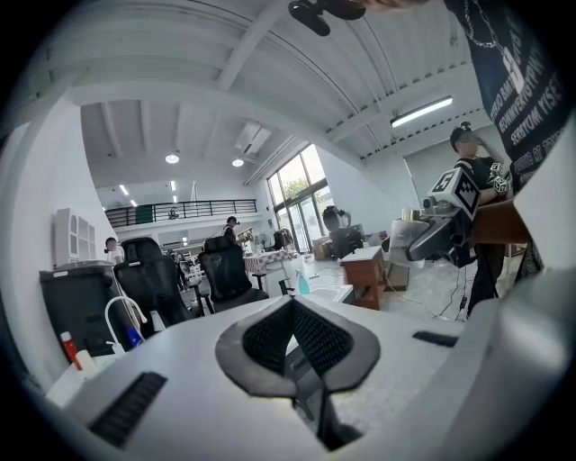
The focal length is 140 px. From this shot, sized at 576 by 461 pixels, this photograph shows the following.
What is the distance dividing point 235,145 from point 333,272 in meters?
6.25

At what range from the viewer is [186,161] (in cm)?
544.0

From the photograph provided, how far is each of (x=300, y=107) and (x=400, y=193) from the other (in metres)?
3.28

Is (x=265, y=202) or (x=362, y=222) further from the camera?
(x=265, y=202)

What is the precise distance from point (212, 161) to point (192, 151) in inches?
48.77

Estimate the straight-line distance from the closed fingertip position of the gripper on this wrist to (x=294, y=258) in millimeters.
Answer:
5491

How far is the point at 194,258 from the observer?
5.90m

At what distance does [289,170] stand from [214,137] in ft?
11.97

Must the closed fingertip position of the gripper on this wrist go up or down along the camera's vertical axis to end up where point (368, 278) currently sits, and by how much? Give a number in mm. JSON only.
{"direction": "down", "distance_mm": 584}

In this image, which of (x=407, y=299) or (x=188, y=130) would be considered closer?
(x=407, y=299)

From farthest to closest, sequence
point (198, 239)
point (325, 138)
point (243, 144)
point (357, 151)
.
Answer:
point (198, 239) → point (243, 144) → point (357, 151) → point (325, 138)

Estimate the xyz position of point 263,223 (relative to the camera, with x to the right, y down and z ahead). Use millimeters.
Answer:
(-1428, -287, 7511)

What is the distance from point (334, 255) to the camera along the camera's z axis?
14.420ft

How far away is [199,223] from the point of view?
18.477 feet

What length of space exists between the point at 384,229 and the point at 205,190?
25.612 feet

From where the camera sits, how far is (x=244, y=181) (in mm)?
7533

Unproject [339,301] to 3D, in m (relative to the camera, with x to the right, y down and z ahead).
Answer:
(0.327, 0.465, 0.783)

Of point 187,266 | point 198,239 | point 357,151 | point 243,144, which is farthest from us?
point 198,239

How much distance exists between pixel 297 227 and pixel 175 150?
6661 mm

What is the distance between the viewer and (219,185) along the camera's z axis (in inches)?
260.72

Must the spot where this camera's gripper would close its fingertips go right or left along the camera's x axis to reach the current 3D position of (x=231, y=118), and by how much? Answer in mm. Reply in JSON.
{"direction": "left", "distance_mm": 2141}

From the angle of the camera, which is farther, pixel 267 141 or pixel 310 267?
pixel 267 141

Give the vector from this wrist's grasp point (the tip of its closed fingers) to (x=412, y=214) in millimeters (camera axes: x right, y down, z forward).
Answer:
(212, -79, 82)

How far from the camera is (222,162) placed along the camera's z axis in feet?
21.68

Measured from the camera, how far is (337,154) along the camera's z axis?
8.474 feet

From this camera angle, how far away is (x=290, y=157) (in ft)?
19.11

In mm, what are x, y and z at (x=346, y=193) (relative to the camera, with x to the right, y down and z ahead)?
(1856, -1144, 4078)
